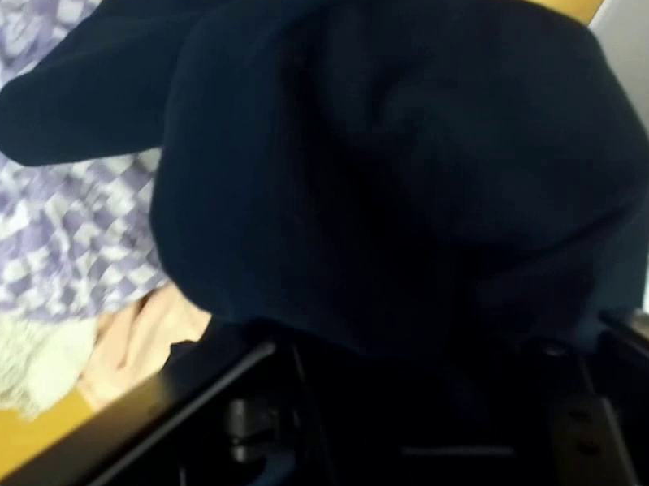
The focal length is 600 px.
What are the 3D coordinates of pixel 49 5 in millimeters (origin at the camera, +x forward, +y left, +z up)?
(314, 150, 130)

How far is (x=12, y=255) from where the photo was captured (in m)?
0.34

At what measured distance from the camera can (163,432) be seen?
92mm

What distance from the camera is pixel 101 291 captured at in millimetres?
375

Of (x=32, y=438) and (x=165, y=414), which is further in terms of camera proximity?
(x=32, y=438)

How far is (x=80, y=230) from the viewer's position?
0.34 meters

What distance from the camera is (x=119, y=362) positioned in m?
0.43

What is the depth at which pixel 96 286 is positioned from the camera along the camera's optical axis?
370mm

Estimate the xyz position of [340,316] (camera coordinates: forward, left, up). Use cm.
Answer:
(11.7, -0.3, -1.4)

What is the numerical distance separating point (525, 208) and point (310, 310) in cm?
4.9

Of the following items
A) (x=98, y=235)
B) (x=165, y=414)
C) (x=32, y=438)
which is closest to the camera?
(x=165, y=414)

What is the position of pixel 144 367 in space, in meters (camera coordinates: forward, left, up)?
(0.436, 0.136, -0.095)

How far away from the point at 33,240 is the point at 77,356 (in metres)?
0.12

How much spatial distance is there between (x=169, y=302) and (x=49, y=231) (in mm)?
113

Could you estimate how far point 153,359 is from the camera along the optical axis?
0.44 metres

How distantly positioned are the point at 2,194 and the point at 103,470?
0.29 m

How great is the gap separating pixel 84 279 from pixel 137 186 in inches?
2.85

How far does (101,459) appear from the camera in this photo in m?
0.08

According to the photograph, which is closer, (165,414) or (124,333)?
(165,414)

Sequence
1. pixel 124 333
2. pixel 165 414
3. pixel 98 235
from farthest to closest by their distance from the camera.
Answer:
pixel 124 333, pixel 98 235, pixel 165 414

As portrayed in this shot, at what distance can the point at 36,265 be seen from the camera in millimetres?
346

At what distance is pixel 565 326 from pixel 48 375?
1.286ft
